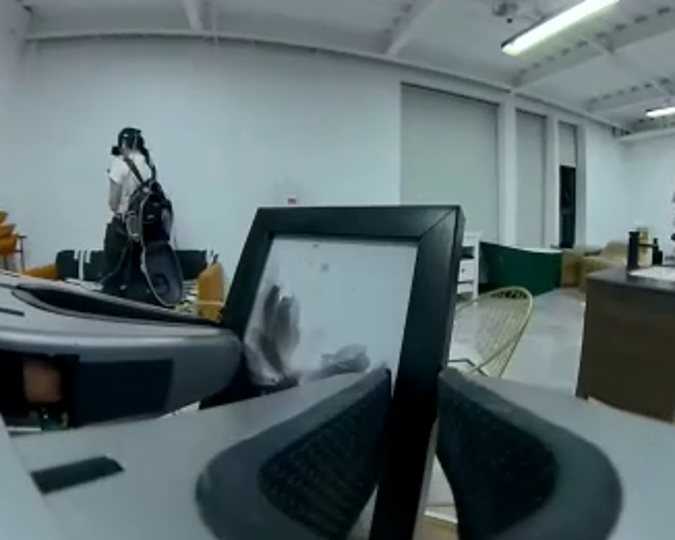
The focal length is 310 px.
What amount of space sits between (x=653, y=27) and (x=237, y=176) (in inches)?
158.50

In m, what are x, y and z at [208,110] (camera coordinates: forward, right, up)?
(2.677, -1.253, 1.406)

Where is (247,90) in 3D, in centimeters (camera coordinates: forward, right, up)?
(270.7, -92.0, 164.6)

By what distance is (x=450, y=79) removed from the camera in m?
3.090

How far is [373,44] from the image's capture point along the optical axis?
2.645m

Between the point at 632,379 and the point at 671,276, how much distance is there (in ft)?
1.541

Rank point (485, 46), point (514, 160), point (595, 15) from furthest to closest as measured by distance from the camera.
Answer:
point (514, 160), point (485, 46), point (595, 15)

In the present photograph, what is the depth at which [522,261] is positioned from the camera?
2.925m

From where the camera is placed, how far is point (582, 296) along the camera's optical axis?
2.908 metres

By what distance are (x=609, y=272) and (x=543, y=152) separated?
11.802ft

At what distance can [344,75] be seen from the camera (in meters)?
2.855

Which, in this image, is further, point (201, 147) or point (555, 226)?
point (555, 226)

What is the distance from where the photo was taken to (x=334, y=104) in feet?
9.480

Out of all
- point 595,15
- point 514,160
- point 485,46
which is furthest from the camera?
point 514,160

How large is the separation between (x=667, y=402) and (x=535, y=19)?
302.0 centimetres

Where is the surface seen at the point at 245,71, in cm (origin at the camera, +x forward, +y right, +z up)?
(266.6, -96.2, 182.8)

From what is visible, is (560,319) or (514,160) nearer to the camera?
(560,319)

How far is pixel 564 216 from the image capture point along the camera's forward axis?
3864 mm

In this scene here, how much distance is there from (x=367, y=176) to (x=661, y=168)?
4.666 m

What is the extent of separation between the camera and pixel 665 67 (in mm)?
1803

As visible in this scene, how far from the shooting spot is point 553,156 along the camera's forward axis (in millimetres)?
3536

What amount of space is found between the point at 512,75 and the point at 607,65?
1.183m
